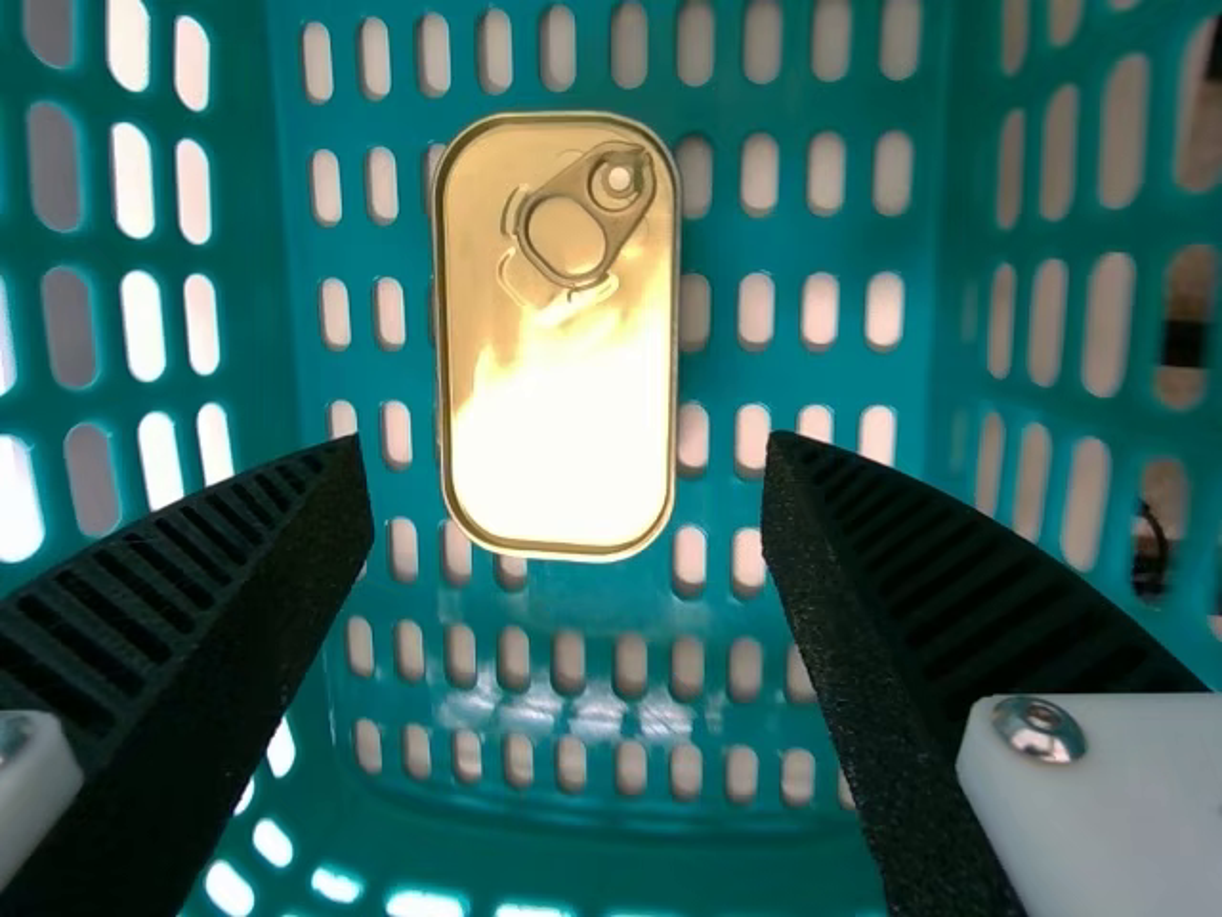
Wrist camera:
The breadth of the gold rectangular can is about 5.9cm.
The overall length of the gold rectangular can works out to 10.6cm.
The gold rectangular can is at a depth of 18.2cm.
